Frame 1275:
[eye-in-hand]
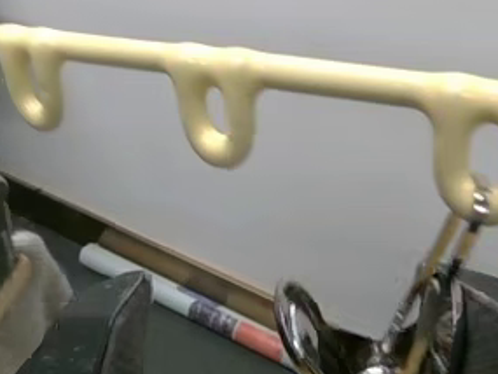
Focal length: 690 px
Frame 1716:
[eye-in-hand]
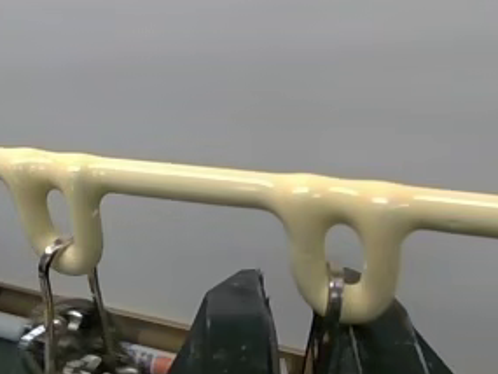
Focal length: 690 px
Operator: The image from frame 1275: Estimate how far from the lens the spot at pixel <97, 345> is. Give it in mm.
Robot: ~75 mm
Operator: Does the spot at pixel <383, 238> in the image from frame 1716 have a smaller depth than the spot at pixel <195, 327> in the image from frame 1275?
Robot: yep
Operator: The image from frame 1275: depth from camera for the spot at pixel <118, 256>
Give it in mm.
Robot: ~1343 mm
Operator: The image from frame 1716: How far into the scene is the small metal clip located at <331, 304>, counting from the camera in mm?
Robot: ~82 mm
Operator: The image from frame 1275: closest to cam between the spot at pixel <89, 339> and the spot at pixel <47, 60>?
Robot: the spot at pixel <89, 339>
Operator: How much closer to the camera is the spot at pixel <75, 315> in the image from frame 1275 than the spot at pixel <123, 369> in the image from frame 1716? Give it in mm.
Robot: 21 mm
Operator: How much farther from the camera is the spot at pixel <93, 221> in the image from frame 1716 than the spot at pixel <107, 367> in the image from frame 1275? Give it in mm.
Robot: 30 mm
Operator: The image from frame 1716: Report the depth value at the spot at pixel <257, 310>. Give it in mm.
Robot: ~83 mm
